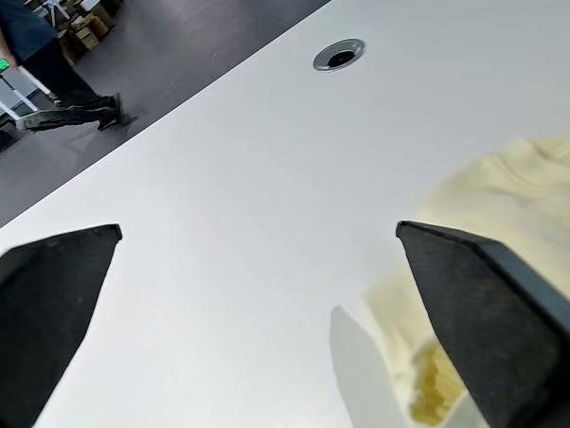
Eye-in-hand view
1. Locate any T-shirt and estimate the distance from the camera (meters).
(507, 194), 0.185 metres
